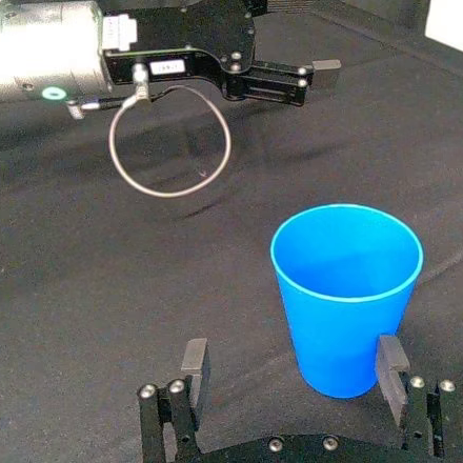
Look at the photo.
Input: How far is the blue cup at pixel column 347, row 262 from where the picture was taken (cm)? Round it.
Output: 21
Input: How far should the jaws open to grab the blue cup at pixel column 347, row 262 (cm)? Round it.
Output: 6
